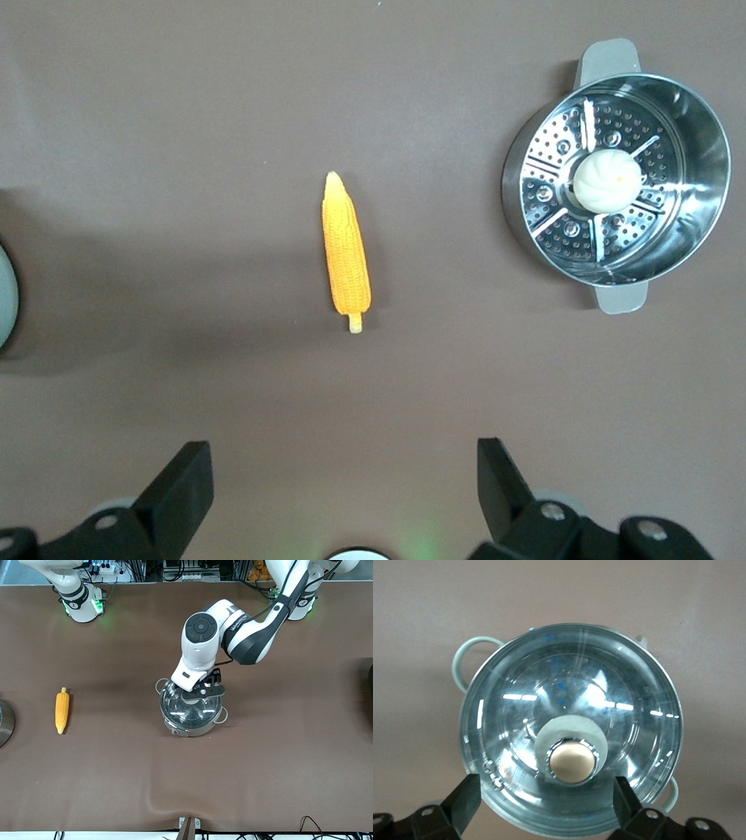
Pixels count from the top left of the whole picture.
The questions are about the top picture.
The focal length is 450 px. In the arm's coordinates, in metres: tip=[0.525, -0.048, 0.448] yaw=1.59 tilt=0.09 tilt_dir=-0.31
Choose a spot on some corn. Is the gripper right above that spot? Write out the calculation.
Corn: pixel (347, 254)
Spot straight below the gripper: (373, 259)
Offset right in the picture ≈ -0.031 m
Offset up in the picture ≈ 0.013 m
Picture right, in the arm's axes = (cos(yaw), sin(yaw)) = (cos(1.59), sin(1.59)) = (-0.019, 1.000)
Picture up, in the arm's axes = (-sin(yaw), cos(yaw)) = (-1.000, -0.019)
Move = offset right * picture right + offset up * picture up = -0.031 * (-0.019, 1.000) + 0.013 * (-1.000, -0.019) = (-0.012, -0.031) m
Target = tip + move = (0.525, -0.048) + (-0.012, -0.031) = (0.513, -0.079) m
Length of the move = sqrt((-0.012)^2 + (-0.031)^2) = 0.033 m
Lined up (within 0.02 m)? 0.033 >= 0.02, so no
